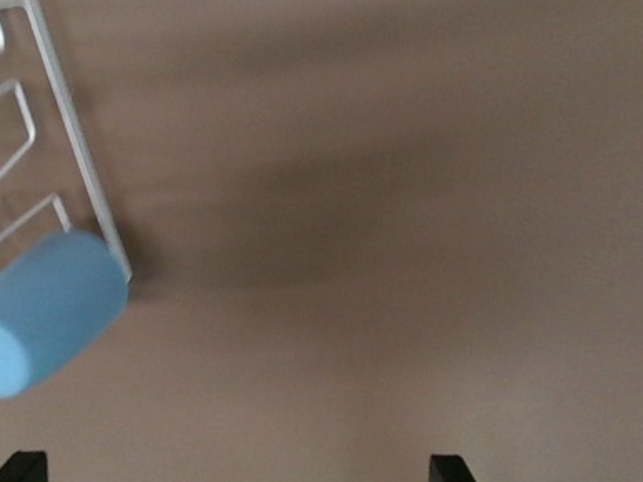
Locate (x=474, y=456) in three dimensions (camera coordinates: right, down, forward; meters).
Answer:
(0.134, 0.190, 0.583)

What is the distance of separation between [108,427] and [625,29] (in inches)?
20.98

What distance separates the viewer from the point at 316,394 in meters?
0.560

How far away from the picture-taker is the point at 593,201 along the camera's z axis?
453 mm

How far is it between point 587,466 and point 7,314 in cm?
49.1

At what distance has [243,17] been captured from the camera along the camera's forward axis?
404 millimetres

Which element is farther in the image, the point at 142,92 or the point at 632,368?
the point at 632,368

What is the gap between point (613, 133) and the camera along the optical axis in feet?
1.405

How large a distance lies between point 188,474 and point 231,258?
10.12 inches

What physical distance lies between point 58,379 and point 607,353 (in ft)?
1.532

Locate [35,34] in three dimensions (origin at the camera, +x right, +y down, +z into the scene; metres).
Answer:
(-0.192, -0.139, 0.415)

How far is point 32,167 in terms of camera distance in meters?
0.466

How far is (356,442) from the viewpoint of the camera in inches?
23.06

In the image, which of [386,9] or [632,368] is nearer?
[386,9]

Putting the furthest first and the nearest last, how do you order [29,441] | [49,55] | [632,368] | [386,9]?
[29,441], [632,368], [49,55], [386,9]

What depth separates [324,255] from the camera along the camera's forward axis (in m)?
0.489

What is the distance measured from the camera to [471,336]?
0.518 meters

